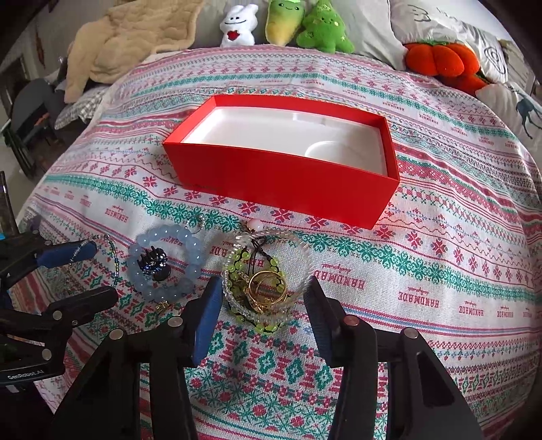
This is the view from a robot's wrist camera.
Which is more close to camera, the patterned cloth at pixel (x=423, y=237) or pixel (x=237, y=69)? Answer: The patterned cloth at pixel (x=423, y=237).
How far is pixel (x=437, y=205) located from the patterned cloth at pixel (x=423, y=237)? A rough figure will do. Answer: 5cm.
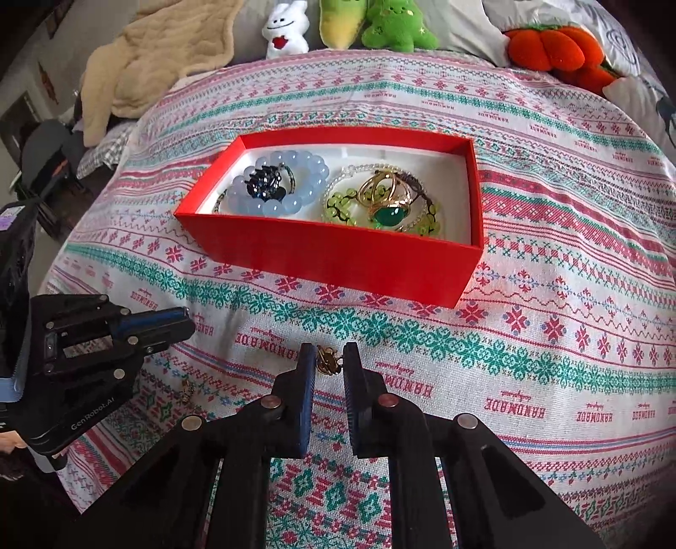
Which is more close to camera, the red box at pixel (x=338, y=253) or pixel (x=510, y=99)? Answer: The red box at pixel (x=338, y=253).
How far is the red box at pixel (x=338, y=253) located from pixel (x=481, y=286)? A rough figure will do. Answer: 9cm.
